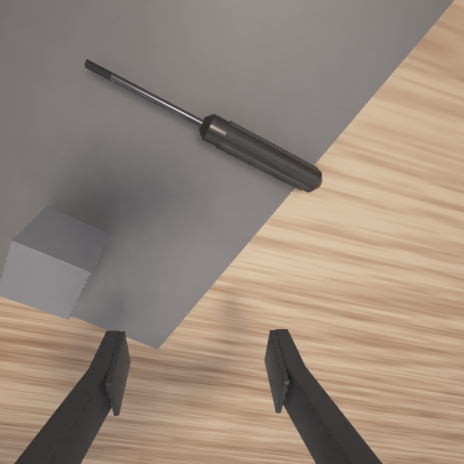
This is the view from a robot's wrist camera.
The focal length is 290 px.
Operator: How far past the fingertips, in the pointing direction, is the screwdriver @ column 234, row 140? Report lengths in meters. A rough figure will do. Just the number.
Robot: 0.04
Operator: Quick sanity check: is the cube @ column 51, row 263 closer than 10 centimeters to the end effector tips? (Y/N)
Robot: Y
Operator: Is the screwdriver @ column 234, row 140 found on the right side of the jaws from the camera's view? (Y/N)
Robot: Y
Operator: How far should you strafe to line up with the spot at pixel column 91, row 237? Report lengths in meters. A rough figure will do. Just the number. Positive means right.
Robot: -0.05
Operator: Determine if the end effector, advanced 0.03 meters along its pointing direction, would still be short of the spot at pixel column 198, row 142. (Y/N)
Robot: Y
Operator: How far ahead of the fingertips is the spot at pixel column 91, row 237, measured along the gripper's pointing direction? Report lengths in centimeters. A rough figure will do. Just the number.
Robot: 4
